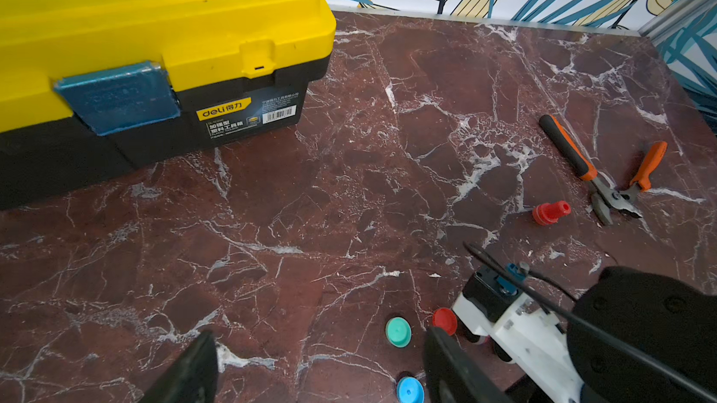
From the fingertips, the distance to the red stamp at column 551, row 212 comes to 41.9 cm.
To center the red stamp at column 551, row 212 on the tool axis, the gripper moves 30.4 cm right and 12.5 cm down.
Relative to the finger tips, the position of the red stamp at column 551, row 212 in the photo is higher.
